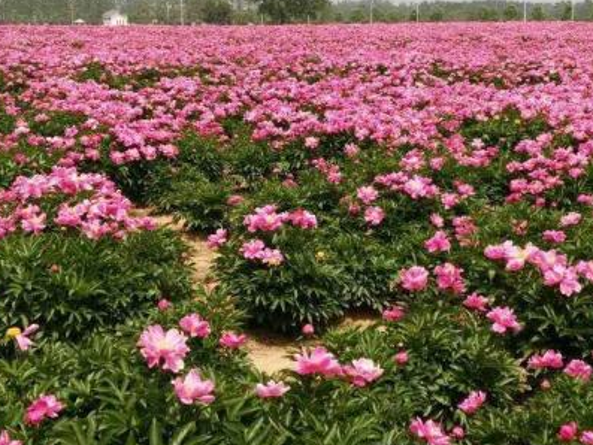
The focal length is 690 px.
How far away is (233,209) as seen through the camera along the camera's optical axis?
23.9 ft

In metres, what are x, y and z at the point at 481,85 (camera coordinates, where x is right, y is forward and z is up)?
(3.52, 12.87, 2.60)

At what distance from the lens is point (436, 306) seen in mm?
4940

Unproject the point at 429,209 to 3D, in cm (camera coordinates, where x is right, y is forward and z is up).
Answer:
(137, 713, 14)

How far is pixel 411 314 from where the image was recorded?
4.80 metres

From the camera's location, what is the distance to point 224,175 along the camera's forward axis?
881 centimetres

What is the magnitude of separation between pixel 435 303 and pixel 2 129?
7726 millimetres

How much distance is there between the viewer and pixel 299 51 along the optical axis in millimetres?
16722

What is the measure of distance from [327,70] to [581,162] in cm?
770

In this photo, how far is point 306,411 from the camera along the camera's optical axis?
3319mm

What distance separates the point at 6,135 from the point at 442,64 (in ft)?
30.9

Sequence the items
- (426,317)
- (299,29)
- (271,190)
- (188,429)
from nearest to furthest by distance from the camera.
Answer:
(188,429) < (426,317) < (271,190) < (299,29)

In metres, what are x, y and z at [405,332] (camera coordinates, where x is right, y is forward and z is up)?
(0.71, 4.58, -0.70)

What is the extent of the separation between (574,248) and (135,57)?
12139 mm

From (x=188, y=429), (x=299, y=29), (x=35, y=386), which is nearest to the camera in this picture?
(x=188, y=429)

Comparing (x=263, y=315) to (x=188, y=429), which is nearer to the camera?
(x=188, y=429)

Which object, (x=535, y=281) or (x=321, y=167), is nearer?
(x=535, y=281)

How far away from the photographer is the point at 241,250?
19.7ft

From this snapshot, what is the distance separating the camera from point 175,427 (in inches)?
123

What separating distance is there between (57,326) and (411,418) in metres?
2.56

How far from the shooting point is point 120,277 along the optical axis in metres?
5.30

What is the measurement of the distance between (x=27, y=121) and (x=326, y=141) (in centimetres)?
450

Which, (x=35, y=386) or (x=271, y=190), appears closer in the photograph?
(x=35, y=386)
